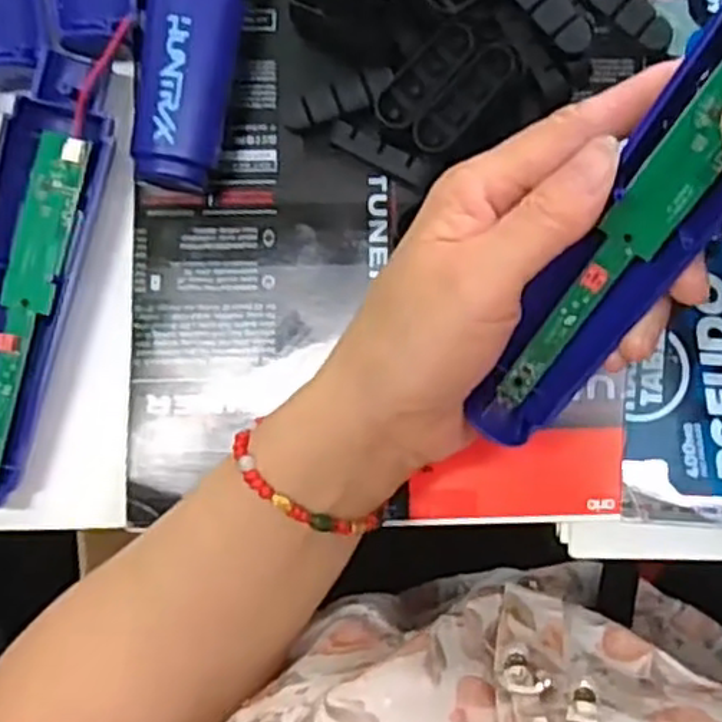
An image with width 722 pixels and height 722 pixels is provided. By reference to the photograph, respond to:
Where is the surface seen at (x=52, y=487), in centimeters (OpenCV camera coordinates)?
(-11.6, 4.9, 36.7)

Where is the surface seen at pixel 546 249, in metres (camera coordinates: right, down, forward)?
(0.053, -0.032, 0.236)

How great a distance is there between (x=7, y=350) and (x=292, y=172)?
0.13 metres

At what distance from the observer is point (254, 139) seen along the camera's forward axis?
363mm

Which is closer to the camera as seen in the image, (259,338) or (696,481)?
(696,481)

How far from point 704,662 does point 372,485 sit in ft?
0.73

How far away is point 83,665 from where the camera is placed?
1.018ft

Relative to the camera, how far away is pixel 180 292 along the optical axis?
36.2 centimetres

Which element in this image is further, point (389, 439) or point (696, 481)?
point (696, 481)

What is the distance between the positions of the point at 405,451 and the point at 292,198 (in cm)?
13.1

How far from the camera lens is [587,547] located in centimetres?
32.7

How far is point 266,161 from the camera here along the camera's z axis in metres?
0.36

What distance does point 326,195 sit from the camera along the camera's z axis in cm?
35.2

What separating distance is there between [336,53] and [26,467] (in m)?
0.20

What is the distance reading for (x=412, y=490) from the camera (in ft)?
1.12

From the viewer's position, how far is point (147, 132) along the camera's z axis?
34.1 centimetres

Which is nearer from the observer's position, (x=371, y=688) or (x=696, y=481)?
(x=371, y=688)

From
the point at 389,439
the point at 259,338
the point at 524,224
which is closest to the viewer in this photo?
the point at 524,224

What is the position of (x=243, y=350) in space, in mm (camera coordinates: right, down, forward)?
(-44, -4, 357)

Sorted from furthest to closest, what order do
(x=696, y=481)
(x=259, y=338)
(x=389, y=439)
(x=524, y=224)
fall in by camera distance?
(x=259, y=338) → (x=696, y=481) → (x=389, y=439) → (x=524, y=224)

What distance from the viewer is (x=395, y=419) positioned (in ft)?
0.85

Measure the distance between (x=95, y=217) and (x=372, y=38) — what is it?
12.9 centimetres

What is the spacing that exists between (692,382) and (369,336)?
0.15 metres
